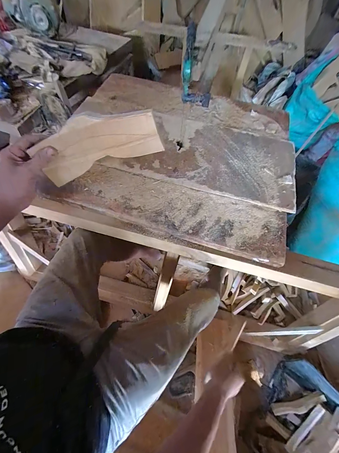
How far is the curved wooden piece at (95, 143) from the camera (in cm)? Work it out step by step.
Edges: (28, 155), (152, 112)
Physical size ≈ 24.2 cm
Apparent size = sqrt((152 - 28)^2 + (155 - 112)^2) = 131 px
Focal length ≈ 190 px
Distance from the camera = focal length * physical size / apparent size = 190 * 24.2 / 131 = 35.1 cm
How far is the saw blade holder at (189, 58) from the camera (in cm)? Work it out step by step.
Edges: (193, 21), (195, 103)
Physical size ≈ 16.4 cm
Apparent size = sqrt((195 - 193)^2 + (103 - 21)^2) = 82 px
Distance from the camera = focal length * physical size / apparent size = 190 * 16.4 / 82 = 38.0 cm
